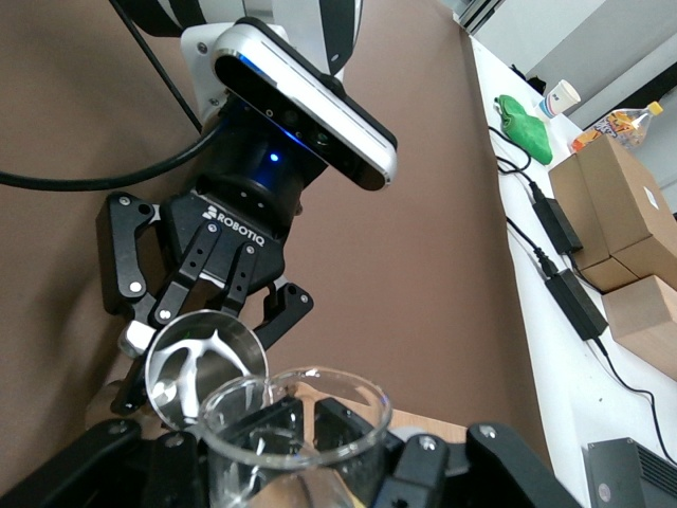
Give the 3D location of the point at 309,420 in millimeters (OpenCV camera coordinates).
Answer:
(-10, 53, 132)

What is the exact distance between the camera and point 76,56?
0.352 m

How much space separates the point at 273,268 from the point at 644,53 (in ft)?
8.961

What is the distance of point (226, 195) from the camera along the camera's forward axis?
8.60 inches

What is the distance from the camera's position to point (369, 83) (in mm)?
625

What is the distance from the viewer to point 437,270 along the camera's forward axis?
1.629 ft

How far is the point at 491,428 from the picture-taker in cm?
10.9

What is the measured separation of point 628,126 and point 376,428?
1.165 metres

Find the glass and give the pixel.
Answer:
(296, 430)

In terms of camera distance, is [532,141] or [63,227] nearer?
[63,227]

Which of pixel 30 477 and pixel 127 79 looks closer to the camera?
pixel 30 477

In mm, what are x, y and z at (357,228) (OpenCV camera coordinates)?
(17, -30, 449)

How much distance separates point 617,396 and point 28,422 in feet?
2.301

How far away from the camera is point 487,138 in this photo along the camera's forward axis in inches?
30.94

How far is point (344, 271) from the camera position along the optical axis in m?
0.409

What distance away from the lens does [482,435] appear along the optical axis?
105 mm

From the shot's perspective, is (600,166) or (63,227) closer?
(63,227)

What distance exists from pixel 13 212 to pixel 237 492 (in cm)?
27.7
